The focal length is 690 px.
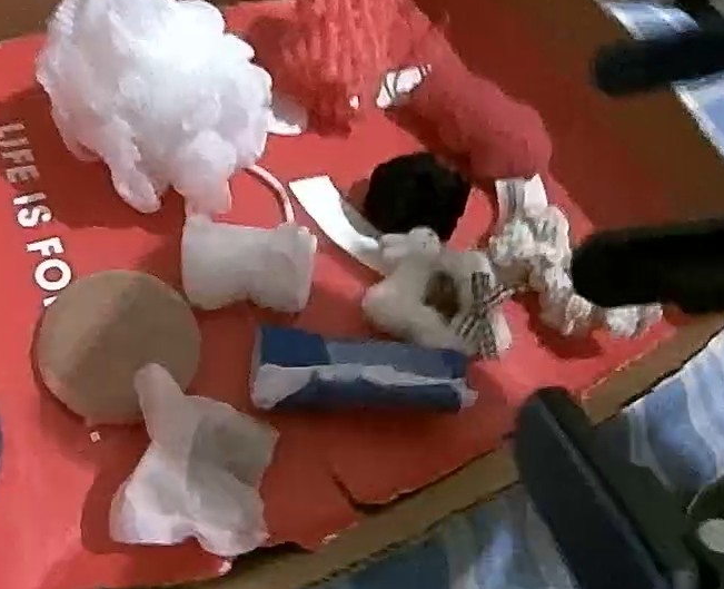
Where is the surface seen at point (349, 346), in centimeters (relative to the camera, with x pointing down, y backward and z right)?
(1.8, -23.5, -0.4)

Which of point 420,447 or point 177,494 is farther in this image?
point 420,447

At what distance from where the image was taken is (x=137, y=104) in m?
0.202

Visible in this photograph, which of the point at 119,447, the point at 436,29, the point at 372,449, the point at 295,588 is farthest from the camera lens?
the point at 436,29

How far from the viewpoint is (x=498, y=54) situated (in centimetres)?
36.5

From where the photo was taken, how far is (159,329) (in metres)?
0.224

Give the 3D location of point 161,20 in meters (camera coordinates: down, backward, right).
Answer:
(-0.089, -0.202, -0.064)

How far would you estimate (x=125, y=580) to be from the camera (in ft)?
0.579

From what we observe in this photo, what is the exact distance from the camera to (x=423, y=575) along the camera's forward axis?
21.5 centimetres

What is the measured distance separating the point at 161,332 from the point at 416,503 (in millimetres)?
102

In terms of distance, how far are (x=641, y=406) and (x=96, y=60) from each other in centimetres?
25.8

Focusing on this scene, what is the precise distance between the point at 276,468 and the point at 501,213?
162 millimetres

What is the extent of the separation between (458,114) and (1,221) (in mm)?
208

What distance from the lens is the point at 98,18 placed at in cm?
19.7

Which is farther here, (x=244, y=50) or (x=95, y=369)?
(x=244, y=50)

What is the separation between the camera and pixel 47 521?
0.186 m

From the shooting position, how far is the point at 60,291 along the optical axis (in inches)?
8.92

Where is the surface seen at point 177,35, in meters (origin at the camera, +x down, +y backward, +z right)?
(-0.085, -0.207, -0.060)

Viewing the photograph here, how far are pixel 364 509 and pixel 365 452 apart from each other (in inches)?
0.88

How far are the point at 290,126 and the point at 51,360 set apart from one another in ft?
0.508

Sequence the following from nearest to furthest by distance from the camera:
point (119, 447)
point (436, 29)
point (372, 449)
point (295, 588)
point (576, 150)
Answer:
point (295, 588) → point (119, 447) → point (372, 449) → point (576, 150) → point (436, 29)

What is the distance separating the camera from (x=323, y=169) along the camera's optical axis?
296 mm

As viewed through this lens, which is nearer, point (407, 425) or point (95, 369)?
point (95, 369)
